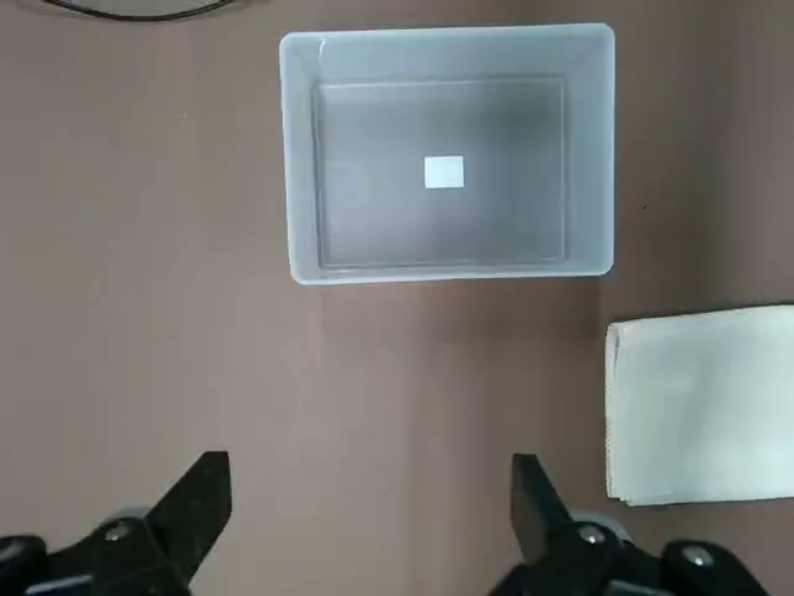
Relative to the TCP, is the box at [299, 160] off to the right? Nope.
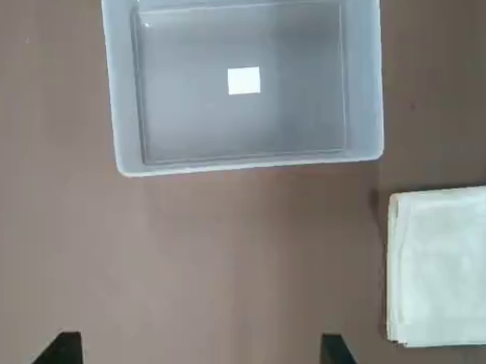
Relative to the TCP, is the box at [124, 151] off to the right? Nope.
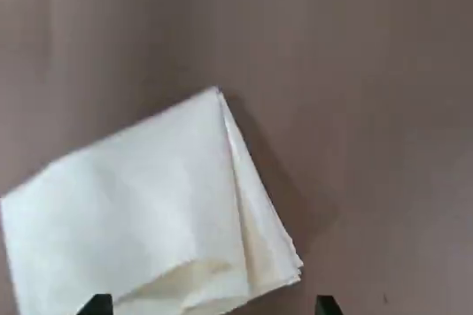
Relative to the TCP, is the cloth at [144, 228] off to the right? Nope.
